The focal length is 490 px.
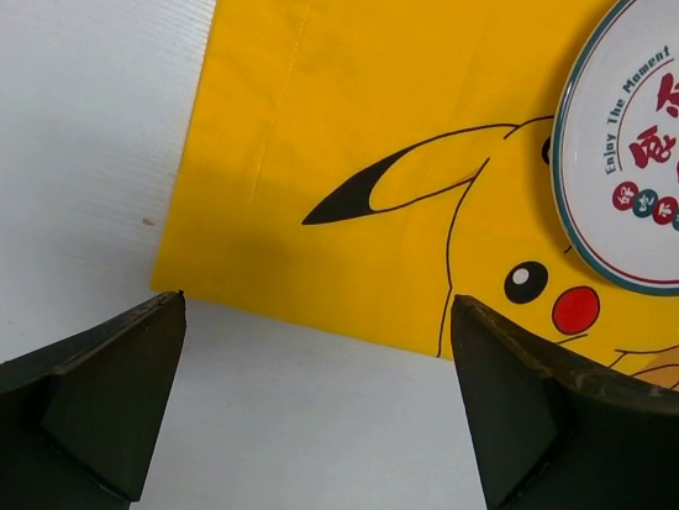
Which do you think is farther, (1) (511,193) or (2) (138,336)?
(1) (511,193)

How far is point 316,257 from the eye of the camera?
28.7cm

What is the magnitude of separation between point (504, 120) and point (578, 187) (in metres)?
0.061

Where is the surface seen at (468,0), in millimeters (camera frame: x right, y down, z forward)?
(69, -136, 257)

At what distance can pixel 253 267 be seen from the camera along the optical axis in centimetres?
28.3

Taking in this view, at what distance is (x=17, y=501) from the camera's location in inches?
2.89

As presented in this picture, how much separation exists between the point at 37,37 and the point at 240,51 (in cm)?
9.8

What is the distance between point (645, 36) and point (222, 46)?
235 mm

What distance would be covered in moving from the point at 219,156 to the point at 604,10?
0.753ft

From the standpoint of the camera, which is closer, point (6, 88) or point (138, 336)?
point (138, 336)

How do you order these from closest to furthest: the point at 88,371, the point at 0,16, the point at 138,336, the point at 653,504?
the point at 653,504, the point at 88,371, the point at 138,336, the point at 0,16

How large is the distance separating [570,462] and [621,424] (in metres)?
0.019

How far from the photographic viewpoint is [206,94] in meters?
0.251

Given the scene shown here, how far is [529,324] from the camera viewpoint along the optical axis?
32.4 centimetres

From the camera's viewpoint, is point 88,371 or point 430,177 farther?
point 430,177

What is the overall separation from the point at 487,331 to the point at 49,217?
243mm

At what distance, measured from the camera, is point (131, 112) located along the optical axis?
0.250 metres

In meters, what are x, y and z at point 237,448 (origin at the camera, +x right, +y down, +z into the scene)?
(-0.068, 0.128, 0.320)

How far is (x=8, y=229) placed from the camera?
0.257 m

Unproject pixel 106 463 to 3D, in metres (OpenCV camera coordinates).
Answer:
(-0.048, 0.043, 0.100)

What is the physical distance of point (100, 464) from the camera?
0.319 ft

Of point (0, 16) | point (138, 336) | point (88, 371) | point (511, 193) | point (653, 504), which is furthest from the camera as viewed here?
point (511, 193)

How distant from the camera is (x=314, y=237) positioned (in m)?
0.283
